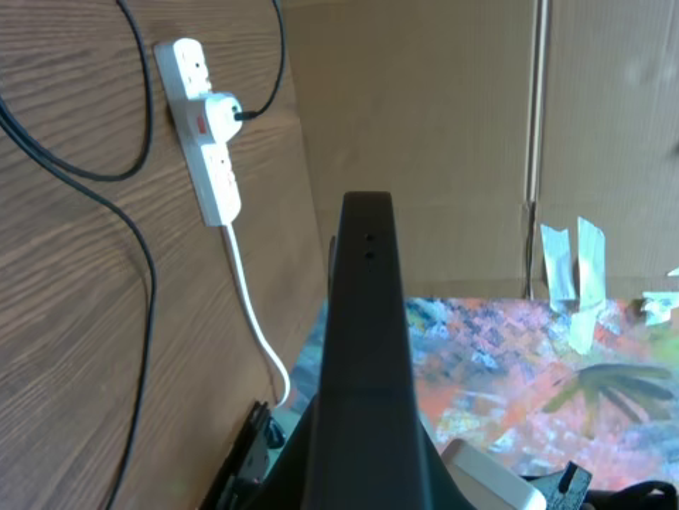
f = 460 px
- Estimate, in the real 3D scene, the distance from the spot at pixel (62,74) to the spot at pixel (410,271). Use inches. A rough figure will do.
- 30 inches
- Tell me the depth offset from the spot at pixel (202,225) to the spot at pixel (616,434). Use inches. A rough figure will do.
- 21 inches
- Check whether the spot at pixel (272,393) lies at a greater depth than the spot at pixel (451,408). Reply YES or NO.
- NO
- Please report how much more distance separates the camera from the spot at pixel (410,271) than from the spot at pixel (624,148). Use inches. A rough figure will do.
- 8 inches
- At what distance from the camera does the spot at pixel (62,74) appear (inches)? A rough figure will do.
- 15 inches
